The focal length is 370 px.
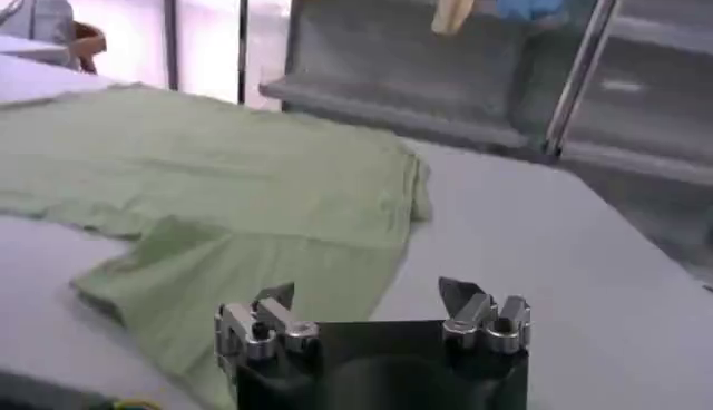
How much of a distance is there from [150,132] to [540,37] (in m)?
1.341

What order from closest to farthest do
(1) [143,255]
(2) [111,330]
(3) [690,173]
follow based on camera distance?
(2) [111,330]
(1) [143,255]
(3) [690,173]

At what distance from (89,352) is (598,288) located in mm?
393

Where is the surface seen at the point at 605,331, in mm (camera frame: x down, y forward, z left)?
(92, 284, -190)

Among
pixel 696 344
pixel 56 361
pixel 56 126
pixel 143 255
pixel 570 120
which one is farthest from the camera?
pixel 570 120

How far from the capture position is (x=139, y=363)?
0.635 ft

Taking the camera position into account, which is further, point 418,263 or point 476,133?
point 476,133

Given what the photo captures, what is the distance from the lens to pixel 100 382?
0.181 m

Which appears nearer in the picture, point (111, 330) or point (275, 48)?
point (111, 330)

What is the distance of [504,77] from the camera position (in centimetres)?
143.3

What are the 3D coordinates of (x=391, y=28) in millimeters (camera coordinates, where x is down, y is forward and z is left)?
(-708, 1419, -118)

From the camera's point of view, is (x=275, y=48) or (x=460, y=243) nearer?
(x=460, y=243)

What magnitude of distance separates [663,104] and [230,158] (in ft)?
5.303

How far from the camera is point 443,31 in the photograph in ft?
3.526

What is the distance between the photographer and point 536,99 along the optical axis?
1.250 meters

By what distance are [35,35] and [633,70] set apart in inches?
89.90

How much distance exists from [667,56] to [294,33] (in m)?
1.371

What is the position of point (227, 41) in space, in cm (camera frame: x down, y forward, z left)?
(-81.1, 174.9, 63.5)

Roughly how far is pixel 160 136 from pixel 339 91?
0.915 meters

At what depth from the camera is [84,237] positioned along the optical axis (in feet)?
0.917

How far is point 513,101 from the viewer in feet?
4.751

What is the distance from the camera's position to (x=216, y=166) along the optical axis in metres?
0.435

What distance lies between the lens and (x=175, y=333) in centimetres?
21.0
